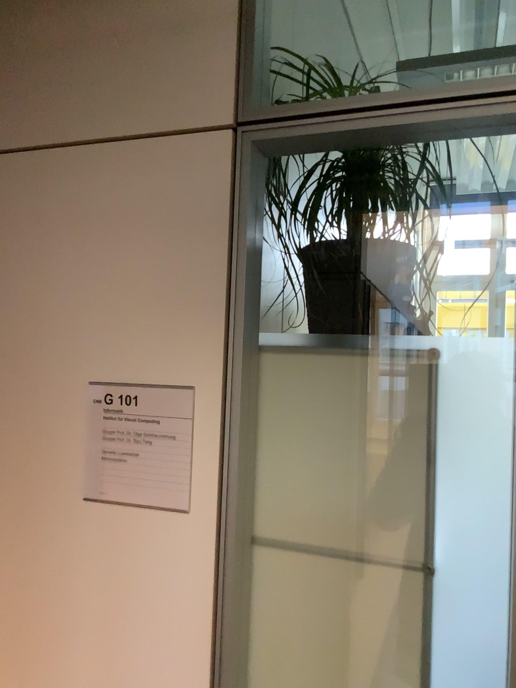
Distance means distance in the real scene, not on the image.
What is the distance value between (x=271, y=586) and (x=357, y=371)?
419 millimetres

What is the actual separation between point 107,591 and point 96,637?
9 cm

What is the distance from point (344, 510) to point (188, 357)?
380 mm

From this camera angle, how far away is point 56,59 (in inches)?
44.3

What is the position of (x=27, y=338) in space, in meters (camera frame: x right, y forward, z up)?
(-0.45, 1.12, 0.00)

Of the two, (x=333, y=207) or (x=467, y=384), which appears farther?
(x=333, y=207)

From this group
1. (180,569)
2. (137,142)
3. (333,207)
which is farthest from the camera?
(333,207)

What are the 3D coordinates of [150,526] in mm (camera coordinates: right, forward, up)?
(-185, 994, -331)

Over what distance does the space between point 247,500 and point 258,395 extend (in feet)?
0.62

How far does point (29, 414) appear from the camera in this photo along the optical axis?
3.62ft

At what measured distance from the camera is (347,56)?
1.83 m

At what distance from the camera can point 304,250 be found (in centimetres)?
125

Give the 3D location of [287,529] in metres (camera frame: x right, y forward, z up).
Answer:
(0.05, 1.02, -0.35)

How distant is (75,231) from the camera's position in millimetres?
1085

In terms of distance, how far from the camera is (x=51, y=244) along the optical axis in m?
1.11

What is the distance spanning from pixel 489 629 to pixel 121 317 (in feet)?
2.61

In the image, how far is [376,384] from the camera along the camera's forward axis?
3.23 feet

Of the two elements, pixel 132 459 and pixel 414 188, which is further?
pixel 414 188

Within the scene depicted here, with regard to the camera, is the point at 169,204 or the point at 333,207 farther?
the point at 333,207

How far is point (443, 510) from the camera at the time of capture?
3.06 feet

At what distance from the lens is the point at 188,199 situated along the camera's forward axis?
3.30 feet

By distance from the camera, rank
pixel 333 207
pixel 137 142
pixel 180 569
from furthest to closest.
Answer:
1. pixel 333 207
2. pixel 137 142
3. pixel 180 569

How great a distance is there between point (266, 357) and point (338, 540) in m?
0.35
